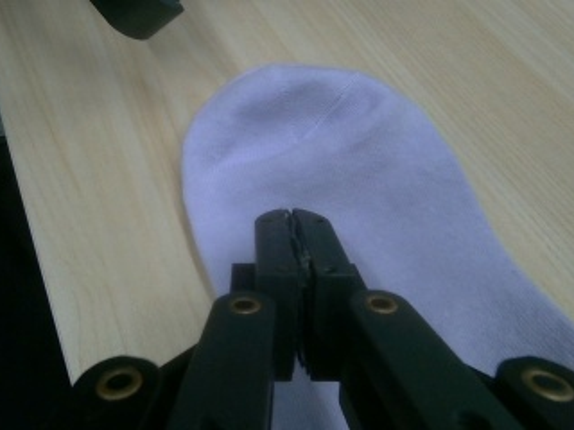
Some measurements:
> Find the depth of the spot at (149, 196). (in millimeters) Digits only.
123
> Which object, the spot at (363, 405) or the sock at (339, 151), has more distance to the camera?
sock at (339, 151)
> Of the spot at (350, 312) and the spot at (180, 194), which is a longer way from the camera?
spot at (180, 194)
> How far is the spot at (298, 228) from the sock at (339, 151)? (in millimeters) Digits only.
55
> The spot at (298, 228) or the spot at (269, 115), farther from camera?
spot at (269, 115)
